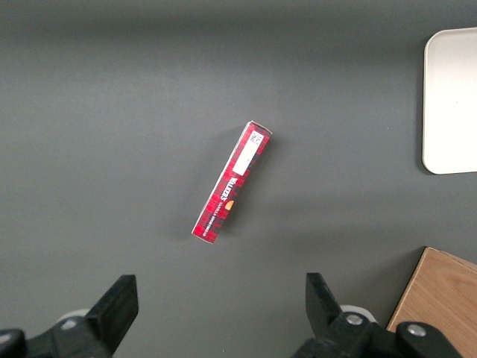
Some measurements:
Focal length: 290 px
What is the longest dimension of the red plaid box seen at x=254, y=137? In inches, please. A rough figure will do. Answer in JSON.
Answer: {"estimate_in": 9}
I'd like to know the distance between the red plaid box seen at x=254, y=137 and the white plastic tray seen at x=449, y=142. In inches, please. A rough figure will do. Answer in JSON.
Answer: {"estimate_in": 15}
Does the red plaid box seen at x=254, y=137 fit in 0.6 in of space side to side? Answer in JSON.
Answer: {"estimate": false}
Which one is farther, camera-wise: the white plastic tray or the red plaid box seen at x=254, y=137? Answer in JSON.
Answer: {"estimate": "white plastic tray"}
